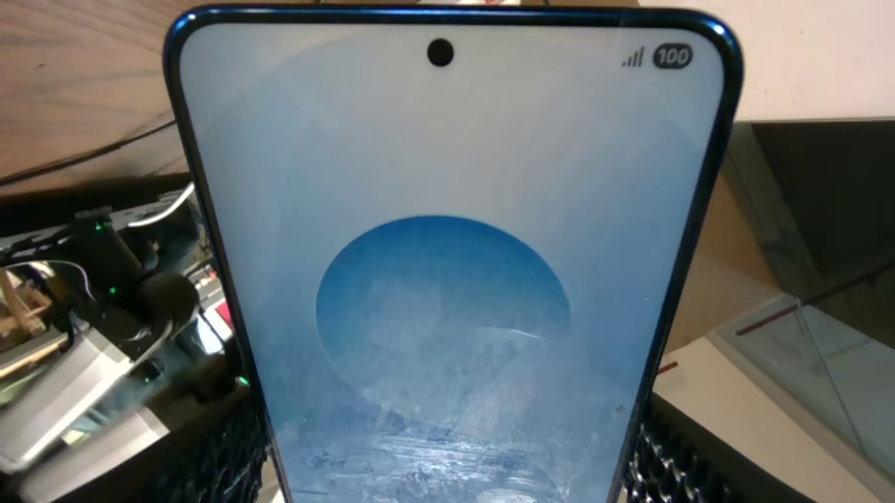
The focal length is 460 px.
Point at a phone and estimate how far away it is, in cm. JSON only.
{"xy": [455, 158], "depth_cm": 6.6}
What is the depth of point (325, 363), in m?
0.084
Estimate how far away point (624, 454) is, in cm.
9.0
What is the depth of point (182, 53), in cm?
6.2
